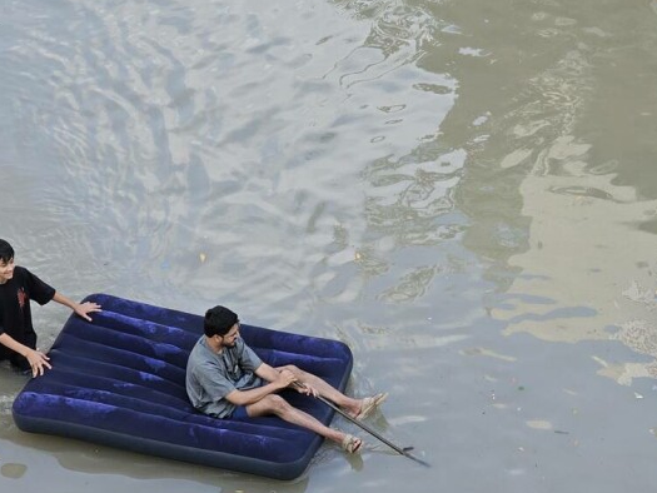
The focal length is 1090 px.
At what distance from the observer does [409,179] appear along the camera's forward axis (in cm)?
989

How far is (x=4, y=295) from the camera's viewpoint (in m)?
7.72

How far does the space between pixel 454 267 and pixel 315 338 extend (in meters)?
1.55

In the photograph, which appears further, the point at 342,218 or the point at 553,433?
the point at 342,218

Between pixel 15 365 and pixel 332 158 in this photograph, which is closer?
pixel 15 365

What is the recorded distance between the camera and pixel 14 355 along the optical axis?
7.94 metres

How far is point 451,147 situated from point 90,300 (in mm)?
3813

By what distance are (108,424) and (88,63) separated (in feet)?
17.4

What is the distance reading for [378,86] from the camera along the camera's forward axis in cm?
1108

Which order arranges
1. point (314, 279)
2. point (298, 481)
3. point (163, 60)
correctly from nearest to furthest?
point (298, 481), point (314, 279), point (163, 60)

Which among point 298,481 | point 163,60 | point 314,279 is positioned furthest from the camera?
point 163,60

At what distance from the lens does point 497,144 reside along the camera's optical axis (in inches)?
408

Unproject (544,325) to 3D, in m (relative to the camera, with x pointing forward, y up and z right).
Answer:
(8.29, -0.61, 1.66)

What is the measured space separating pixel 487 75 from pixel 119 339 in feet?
16.8

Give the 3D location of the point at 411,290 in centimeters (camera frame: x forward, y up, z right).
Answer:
(869, -35, 66)

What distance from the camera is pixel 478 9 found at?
12306mm

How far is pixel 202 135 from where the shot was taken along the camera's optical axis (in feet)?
34.4

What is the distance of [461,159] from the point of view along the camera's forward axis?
10.2m

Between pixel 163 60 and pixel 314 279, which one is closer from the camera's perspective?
pixel 314 279

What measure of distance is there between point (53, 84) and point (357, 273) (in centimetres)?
414

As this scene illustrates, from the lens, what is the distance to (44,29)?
11985mm

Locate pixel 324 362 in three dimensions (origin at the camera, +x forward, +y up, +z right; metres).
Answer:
(7.78, -0.82, -0.03)

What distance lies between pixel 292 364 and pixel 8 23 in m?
6.26
